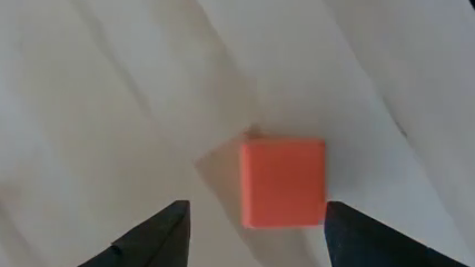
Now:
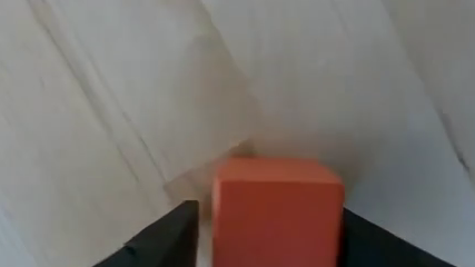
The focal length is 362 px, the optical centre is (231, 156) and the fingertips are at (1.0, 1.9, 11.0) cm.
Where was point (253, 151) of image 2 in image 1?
[260, 132]
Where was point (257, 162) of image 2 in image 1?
[265, 140]
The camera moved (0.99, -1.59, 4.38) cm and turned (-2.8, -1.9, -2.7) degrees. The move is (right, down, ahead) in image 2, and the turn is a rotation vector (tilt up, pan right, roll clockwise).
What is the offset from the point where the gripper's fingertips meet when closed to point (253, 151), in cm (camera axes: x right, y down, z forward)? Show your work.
In image 1: (260, 132)
Lens distortion: small
With the camera's turn undone = (260, 132) rotated by (2.8, 1.9, 2.7) degrees = (274, 116)
Parallax in y = 116 - 151 = -35 px
Pixels from centre = 116 - 156 = -40 px
Depth = (focal length * move down - pixels from centre * move ahead) / parallax = (362 * (-1.59) - (-40) * 4.38) / (-35) = (-575.58 - (-175.2)) / (-35) = -400.38 / (-35) = 11.4 cm
Right of the camera = (x - centre x) * depth / focal length = (253 - 231) * 11.4 / 362 = 0.7 cm
Down from the camera = (y - centre y) * depth / focal length = (151 - 156) * 11.4 / 362 = -0.2 cm
From the fingertips = (right, down, depth) - fingertips = (0.7, -0.2, 11.4) - (1.0, 1.9, 11.0) = (-0.3, -2.1, 0.4) cm
Would the fingertips close on that exact spot? maybe
